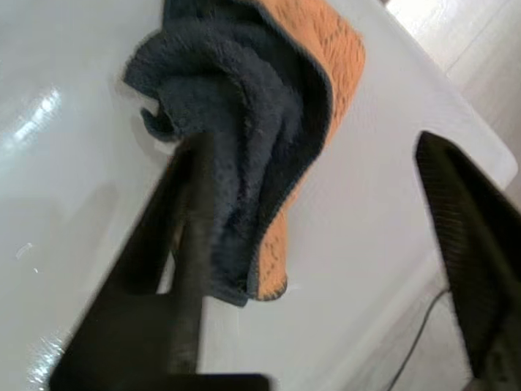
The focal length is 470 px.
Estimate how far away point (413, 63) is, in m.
0.258
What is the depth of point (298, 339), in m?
0.268
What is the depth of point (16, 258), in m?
0.228
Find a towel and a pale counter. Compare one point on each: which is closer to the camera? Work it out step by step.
Towel: pixel (247, 97), depth ~ 19.1 cm
Pale counter: pixel (379, 190), depth ~ 26.4 cm
Depths: 19.1 < 26.4
Closer: towel
